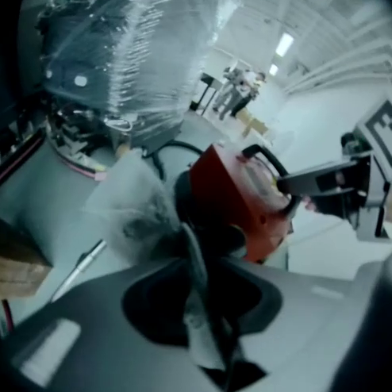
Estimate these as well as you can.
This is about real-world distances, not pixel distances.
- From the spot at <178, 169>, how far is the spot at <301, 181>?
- ~26.4 inches
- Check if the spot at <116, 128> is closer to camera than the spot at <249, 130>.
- Yes
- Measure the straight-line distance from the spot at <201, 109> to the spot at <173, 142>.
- ~55.2 inches
